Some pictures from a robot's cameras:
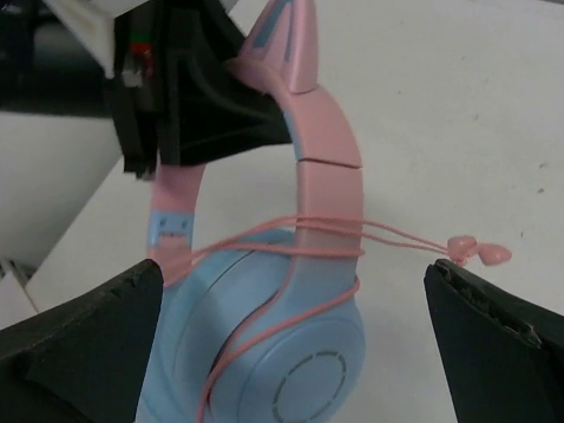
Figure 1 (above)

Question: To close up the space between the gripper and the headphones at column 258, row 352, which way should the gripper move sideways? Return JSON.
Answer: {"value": "left"}

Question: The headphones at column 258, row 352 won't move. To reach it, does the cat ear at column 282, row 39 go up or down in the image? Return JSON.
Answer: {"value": "down"}

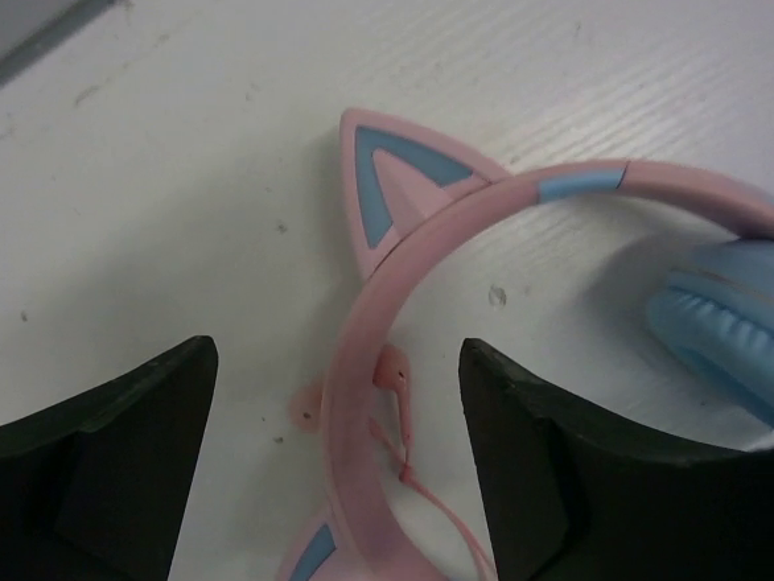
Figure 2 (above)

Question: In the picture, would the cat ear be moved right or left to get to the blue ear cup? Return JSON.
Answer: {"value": "right"}

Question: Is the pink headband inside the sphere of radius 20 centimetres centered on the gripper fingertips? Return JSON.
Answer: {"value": true}

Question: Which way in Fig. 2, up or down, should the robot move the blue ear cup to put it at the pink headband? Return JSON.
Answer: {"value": "down"}

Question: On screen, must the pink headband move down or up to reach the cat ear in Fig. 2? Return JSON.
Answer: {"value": "up"}

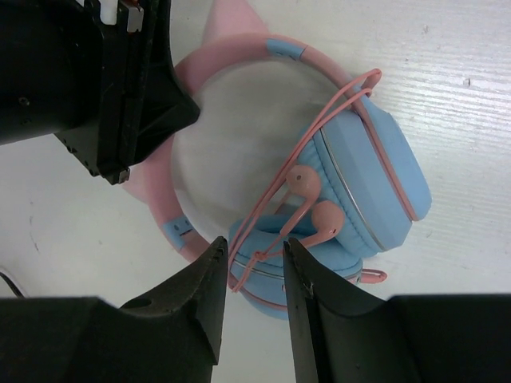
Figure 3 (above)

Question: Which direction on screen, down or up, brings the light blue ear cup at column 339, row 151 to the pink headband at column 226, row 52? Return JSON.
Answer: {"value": "up"}

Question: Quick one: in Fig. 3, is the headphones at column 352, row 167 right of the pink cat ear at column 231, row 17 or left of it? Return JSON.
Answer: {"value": "right"}

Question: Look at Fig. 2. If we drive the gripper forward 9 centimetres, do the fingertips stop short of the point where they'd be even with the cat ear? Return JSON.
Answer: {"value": false}

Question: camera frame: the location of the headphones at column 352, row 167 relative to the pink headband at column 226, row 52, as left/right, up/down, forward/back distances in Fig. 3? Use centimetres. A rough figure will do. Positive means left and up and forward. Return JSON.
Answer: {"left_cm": -7, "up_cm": -8, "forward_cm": -4}

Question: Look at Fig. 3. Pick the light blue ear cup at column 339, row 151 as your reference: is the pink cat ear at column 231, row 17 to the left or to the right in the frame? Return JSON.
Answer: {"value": "left"}

